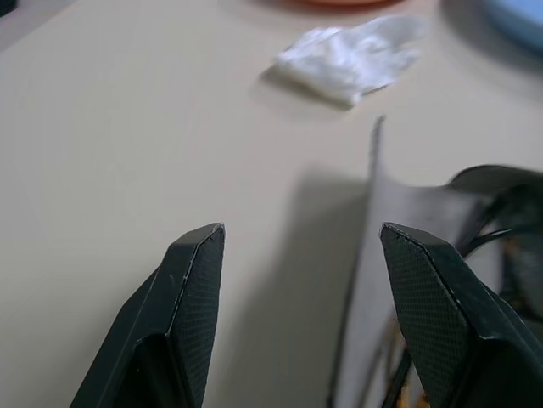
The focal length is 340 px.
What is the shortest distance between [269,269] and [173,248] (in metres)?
0.082

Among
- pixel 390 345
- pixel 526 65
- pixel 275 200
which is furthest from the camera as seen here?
pixel 526 65

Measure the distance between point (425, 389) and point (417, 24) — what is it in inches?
10.85

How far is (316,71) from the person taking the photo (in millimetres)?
220

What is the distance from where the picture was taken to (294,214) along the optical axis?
0.173 meters

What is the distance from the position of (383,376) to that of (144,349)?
0.343ft

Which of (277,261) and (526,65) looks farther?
(526,65)

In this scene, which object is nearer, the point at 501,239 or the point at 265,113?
the point at 501,239

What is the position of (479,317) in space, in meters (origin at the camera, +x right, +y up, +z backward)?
(0.037, -0.020, -0.060)

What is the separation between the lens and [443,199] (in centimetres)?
17.3

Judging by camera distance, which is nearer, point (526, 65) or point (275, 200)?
point (275, 200)

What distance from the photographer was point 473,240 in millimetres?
161

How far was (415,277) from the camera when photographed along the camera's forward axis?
3.11 inches

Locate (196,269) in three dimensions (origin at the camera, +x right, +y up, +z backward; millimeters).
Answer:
(-17, -14, -75)

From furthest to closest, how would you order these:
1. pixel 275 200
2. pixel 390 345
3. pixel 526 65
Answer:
1. pixel 526 65
2. pixel 275 200
3. pixel 390 345

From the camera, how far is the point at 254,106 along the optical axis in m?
0.224

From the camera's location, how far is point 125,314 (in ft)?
0.210

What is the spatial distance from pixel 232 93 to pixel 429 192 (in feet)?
0.471

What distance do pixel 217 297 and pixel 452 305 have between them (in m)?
0.057

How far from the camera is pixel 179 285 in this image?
6.7 cm

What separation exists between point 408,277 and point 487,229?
10.8 cm

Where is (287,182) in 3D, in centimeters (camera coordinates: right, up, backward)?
(0.9, 1.2, -18.6)

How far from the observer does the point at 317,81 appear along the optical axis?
0.721 ft
